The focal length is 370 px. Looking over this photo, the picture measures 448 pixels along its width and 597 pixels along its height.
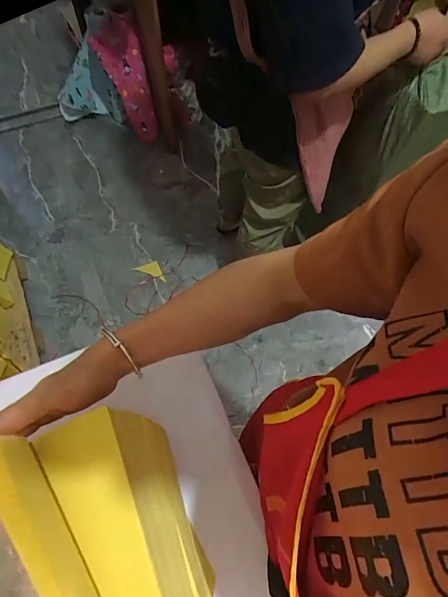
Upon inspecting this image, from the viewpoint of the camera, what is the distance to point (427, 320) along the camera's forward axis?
7.09 inches

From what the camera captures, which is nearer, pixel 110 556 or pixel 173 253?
pixel 110 556

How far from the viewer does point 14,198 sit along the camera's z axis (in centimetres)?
174.9

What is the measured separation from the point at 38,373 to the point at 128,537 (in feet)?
0.917

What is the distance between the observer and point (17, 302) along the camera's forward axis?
53.48 inches

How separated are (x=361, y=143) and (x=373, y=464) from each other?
37.39 inches

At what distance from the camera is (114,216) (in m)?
1.624

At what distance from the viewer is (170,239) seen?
1.625 m

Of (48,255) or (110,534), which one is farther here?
(48,255)

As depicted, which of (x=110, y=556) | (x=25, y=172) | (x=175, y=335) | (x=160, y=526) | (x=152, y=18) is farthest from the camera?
(x=25, y=172)

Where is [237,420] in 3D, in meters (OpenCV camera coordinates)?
(0.046, 0.433, 1.306)

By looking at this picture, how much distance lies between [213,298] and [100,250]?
53.27 inches

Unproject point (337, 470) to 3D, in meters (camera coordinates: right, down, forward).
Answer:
(0.056, 0.084, 0.180)

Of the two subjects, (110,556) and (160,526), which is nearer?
(110,556)

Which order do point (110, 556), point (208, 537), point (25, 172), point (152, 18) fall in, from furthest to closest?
1. point (25, 172)
2. point (152, 18)
3. point (208, 537)
4. point (110, 556)

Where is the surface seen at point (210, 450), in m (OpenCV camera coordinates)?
(-0.016, 0.178, 0.433)

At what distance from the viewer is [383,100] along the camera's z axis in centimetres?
82.8

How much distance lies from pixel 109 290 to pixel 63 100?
1045 mm

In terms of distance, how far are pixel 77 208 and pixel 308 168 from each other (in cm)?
125.6

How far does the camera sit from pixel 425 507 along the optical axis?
0.147m

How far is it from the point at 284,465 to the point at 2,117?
218.6 centimetres

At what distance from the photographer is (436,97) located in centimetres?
80.1

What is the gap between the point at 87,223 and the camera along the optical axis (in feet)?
5.368
